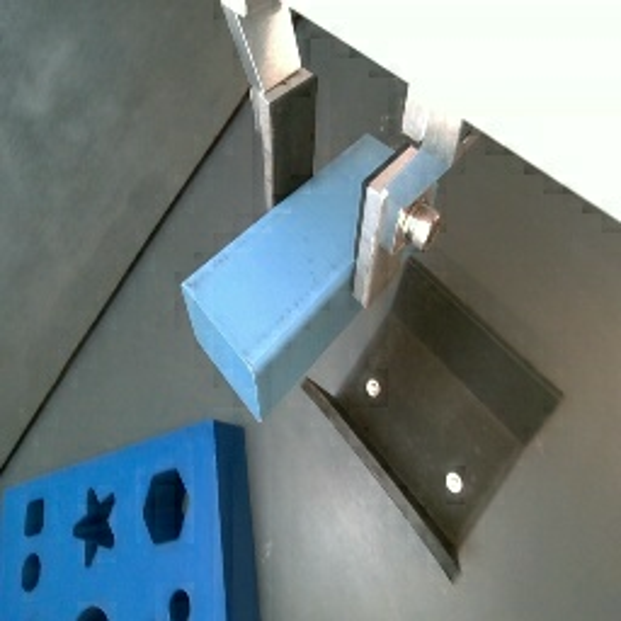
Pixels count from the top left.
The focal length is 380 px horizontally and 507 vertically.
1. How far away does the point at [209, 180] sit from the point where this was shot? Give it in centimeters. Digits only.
41.9
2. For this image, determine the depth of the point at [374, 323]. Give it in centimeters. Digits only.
32.0
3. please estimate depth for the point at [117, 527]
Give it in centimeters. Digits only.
30.2
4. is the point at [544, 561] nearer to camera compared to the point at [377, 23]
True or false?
False
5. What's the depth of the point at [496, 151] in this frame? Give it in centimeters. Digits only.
31.8
